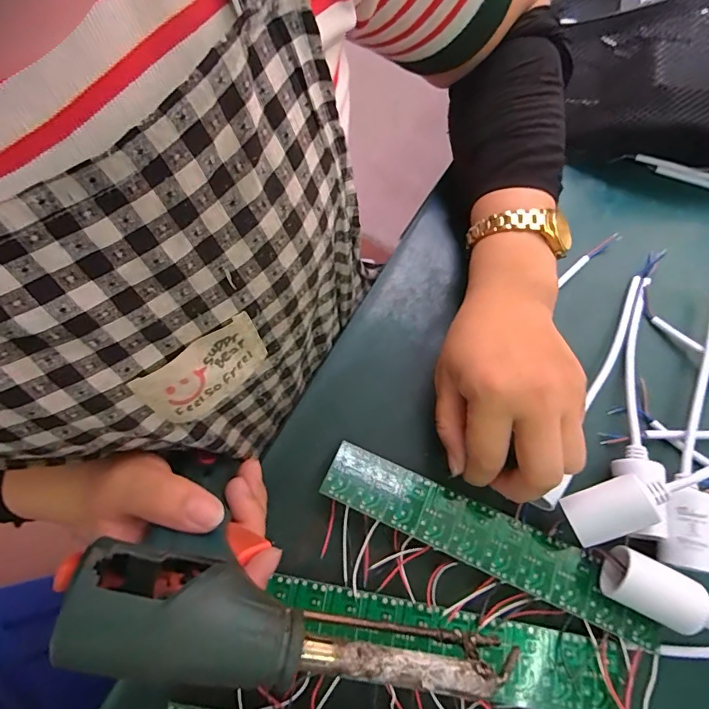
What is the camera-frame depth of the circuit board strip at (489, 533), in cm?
25.8
